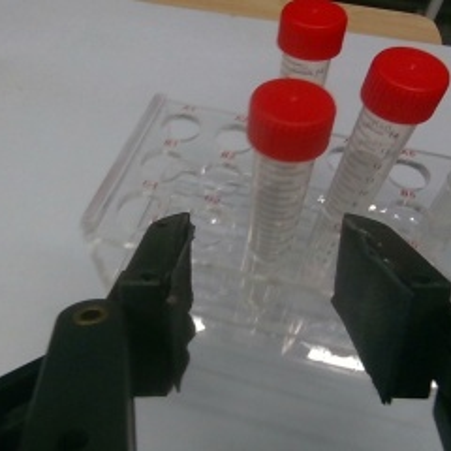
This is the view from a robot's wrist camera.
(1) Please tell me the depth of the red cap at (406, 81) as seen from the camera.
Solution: 0.10 m
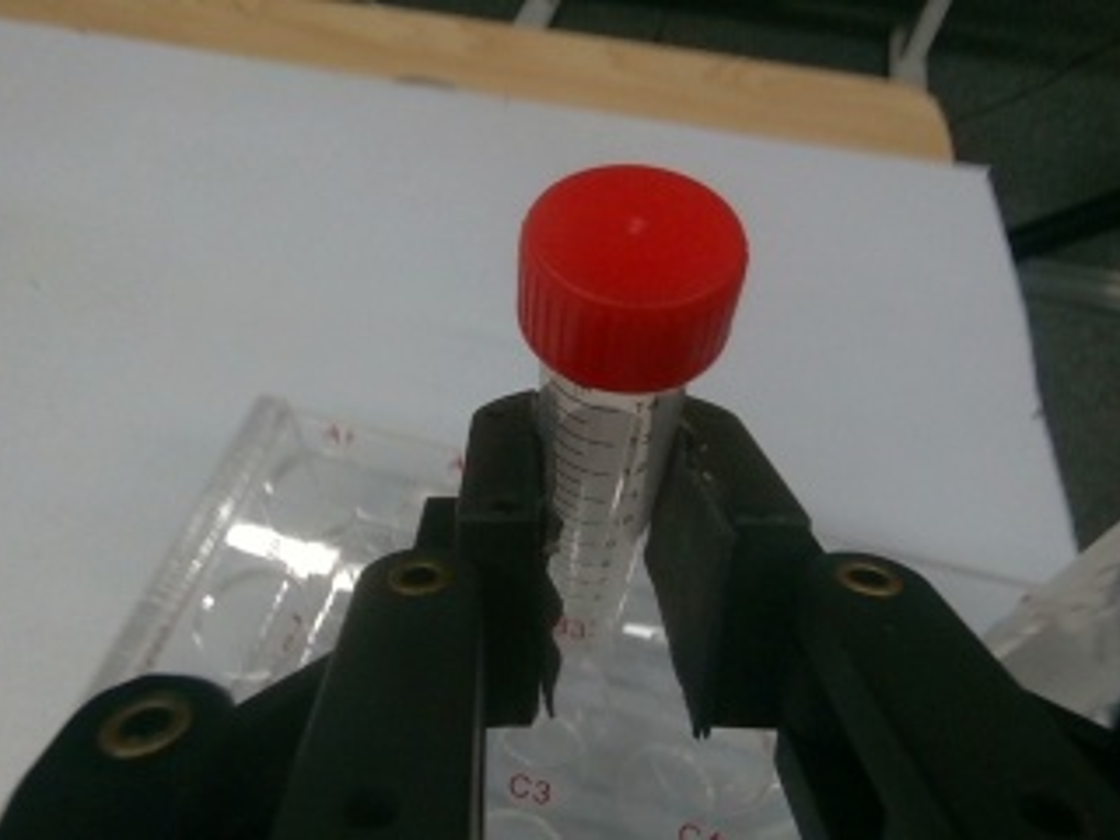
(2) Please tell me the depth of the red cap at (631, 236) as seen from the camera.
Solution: 0.06 m
